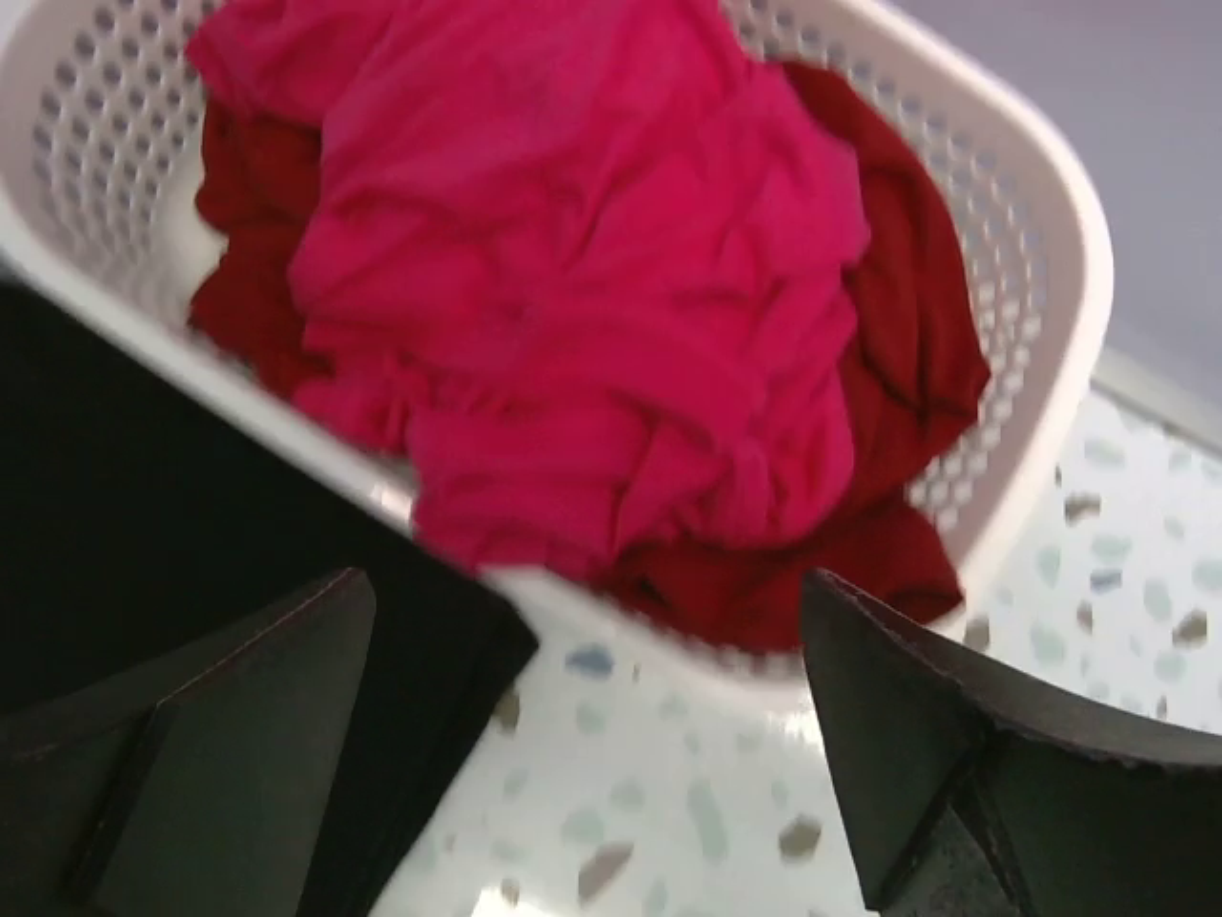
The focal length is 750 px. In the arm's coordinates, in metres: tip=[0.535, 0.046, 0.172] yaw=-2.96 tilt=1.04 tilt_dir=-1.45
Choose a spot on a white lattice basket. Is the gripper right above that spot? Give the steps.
White lattice basket: at (104, 230)
Spot straight below the gripper: (568, 594)
Offset right in the picture ≈ -0.163 m
Offset up in the picture ≈ 0.126 m
Picture right, in the arm's axes = (cos(yaw), sin(yaw)) = (cos(-2.96), sin(-2.96)) = (-0.984, -0.181)
Picture up, in the arm's axes = (-sin(yaw), cos(yaw)) = (0.181, -0.984)
Move = offset right × picture right + offset up × picture up = -0.163 × (-0.984, -0.181) + 0.126 × (0.181, -0.984) = (0.183, -0.094) m
Target = tip + move = (0.535, 0.046) + (0.183, -0.094) = (0.718, -0.048) m
Distance to move = √(0.183² + (-0.094)²) = 0.206 m
Lined up (within 0.02 m)? 0.206 ≥ 0.02, so no
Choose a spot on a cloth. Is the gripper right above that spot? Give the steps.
Cloth: at (587, 228)
Spot straight below the gripper: (568, 594)
Offset right in the picture ≈ 0.004 m
Offset up in the picture ≈ 0.112 m
Picture right, in the arm's axes = (cos(yaw), sin(yaw)) = (cos(-2.96), sin(-2.96)) = (-0.984, -0.181)
Picture up, in the arm's axes = (-sin(yaw), cos(yaw)) = (0.181, -0.984)
Move = offset right × picture right + offset up × picture up = 0.004 × (-0.984, -0.181) + 0.112 × (0.181, -0.984) = (0.016, -0.111) m
Target = tip + move = (0.535, 0.046) + (0.016, -0.111) = (0.551, -0.065) m
Distance to move = √(0.016² + (-0.111)²) = 0.112 m
Lined up (within 0.02 m)? 0.112 ≥ 0.02, so no
